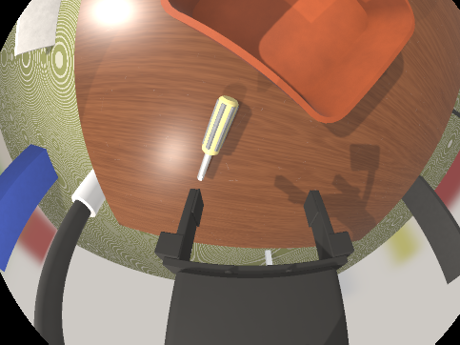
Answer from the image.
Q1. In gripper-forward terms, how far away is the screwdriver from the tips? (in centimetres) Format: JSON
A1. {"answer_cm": 8.0}

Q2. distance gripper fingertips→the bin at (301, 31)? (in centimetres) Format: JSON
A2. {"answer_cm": 18.6}

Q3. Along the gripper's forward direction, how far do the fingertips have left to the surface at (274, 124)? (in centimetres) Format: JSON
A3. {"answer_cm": 10.8}

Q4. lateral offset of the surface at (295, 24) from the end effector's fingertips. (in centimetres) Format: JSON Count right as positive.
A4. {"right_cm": 4.6}

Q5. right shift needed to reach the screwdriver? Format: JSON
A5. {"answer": false}

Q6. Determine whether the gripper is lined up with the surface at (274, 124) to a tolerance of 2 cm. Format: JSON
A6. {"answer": false}

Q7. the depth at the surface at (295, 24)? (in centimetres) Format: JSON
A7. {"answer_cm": 13.2}

